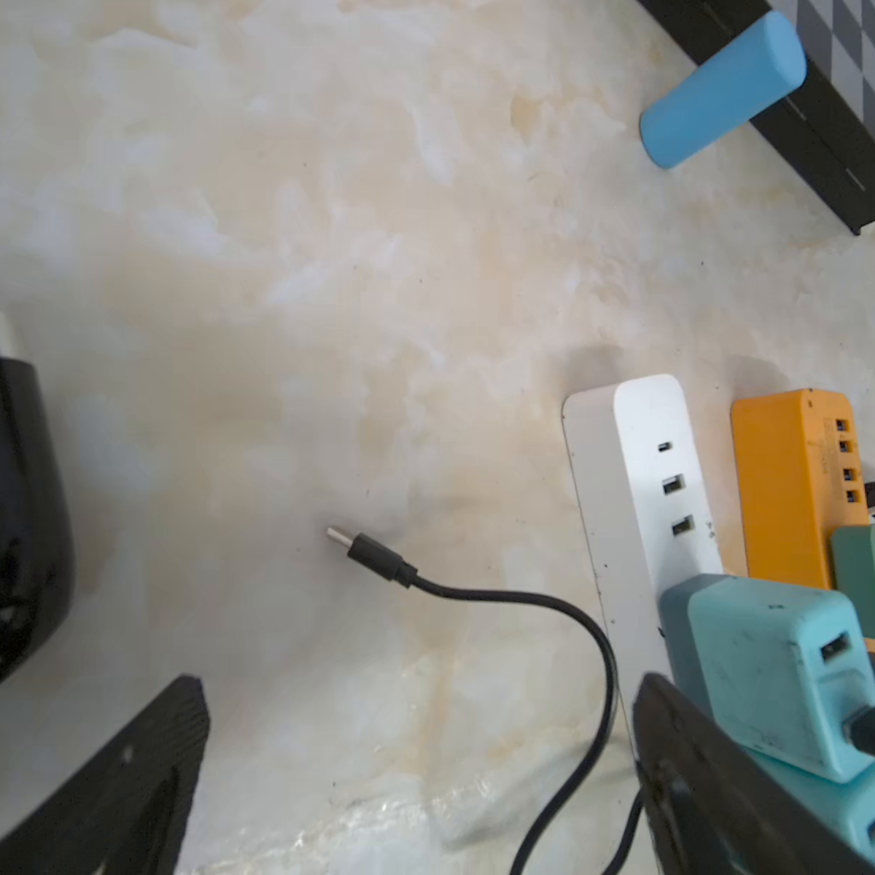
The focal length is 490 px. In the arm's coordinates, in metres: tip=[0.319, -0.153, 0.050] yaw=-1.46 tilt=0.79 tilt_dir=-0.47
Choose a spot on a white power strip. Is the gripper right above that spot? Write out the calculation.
White power strip: at (641, 490)
Where the gripper would land: (342, 649)
Offset right in the picture: about 0.094 m
Offset up in the picture: about 0.041 m
Picture right, in the arm's axes = (cos(yaw), sin(yaw)) = (cos(-1.46), sin(-1.46)) = (0.111, -0.994)
Picture up, in the arm's axes = (-sin(yaw), cos(yaw)) = (0.994, 0.111)
Move = offset right * picture right + offset up * picture up = 0.094 * (0.111, -0.994) + 0.041 * (0.994, 0.111) = (0.051, -0.089) m
Goal = tip + move = (0.319, -0.153) + (0.051, -0.089) = (0.370, -0.242) m
Length of the move = sqrt(0.051^2 + (-0.089)^2) = 0.103 m
Lined up (within 0.02 m)? 0.103 >= 0.02, so no
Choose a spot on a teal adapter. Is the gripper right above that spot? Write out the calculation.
Teal adapter: at (767, 651)
Where the gripper would land: (342, 649)
Offset right in the picture: about 0.097 m
Offset up in the picture: about 0.000 m
Picture right, in the arm's axes = (cos(yaw), sin(yaw)) = (cos(-1.46), sin(-1.46)) = (0.111, -0.994)
Picture up, in the arm's axes = (-sin(yaw), cos(yaw)) = (0.994, 0.111)
Move = offset right * picture right + offset up * picture up = 0.097 * (0.111, -0.994) + 0.000 * (0.994, 0.111) = (0.011, -0.096) m
Goal = tip + move = (0.319, -0.153) + (0.011, -0.096) = (0.330, -0.249) m
Length of the move = sqrt(0.011^2 + (-0.096)^2) = 0.097 m
Lined up (within 0.02 m)? 0.097 >= 0.02, so no
